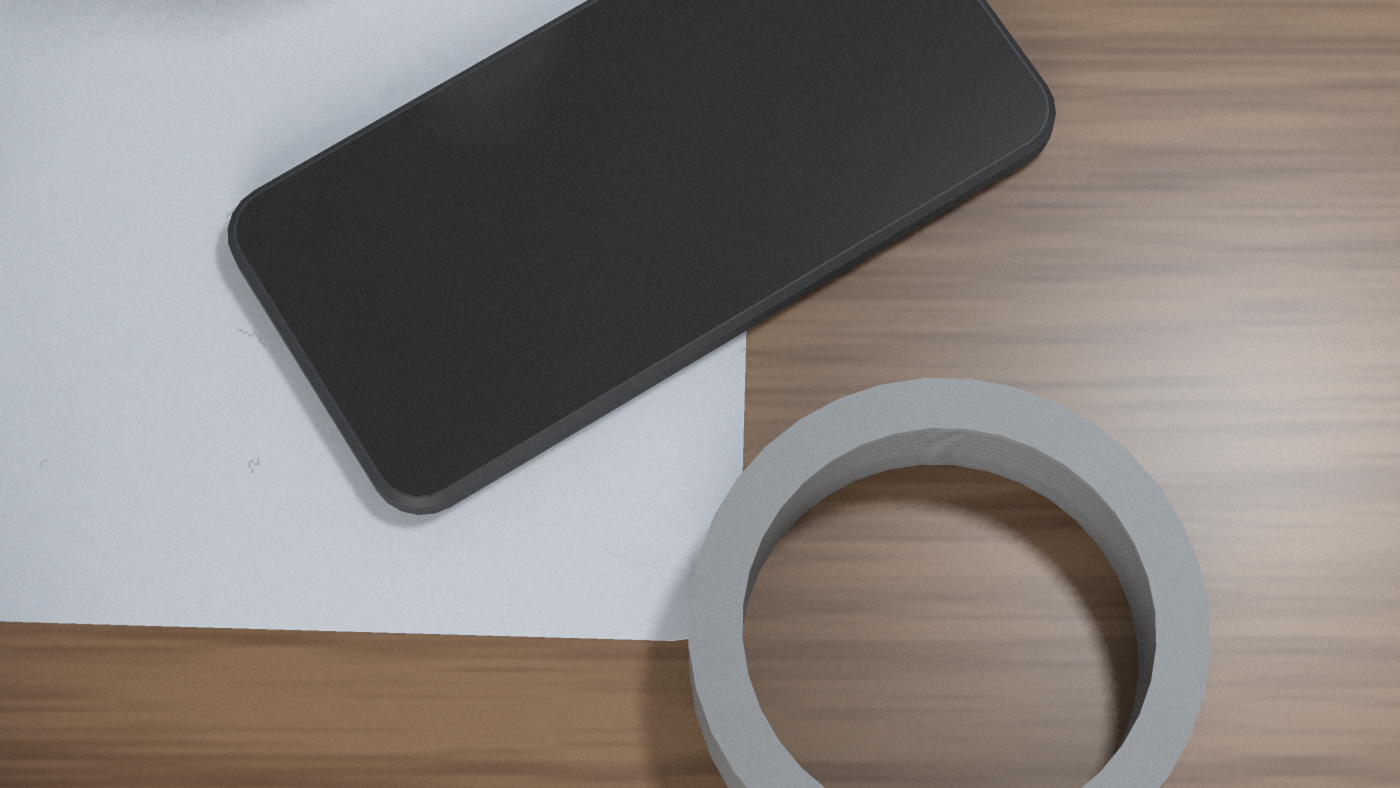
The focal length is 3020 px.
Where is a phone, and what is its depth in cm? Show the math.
Location: (616, 212)
Edges: (550, 21), (737, 335)
Size in pixels = √((737 - 550)² + (335 - 21)²) = 365 px
True size ≈ 7.6 cm
Distance = focal length × true size / size in pixels = 3020 × 7.6 / 365 = 62.9 cm
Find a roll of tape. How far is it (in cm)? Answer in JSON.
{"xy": [974, 440], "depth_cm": 57.2}
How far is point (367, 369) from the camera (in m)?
0.587
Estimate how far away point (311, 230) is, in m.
0.596
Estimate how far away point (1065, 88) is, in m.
0.614
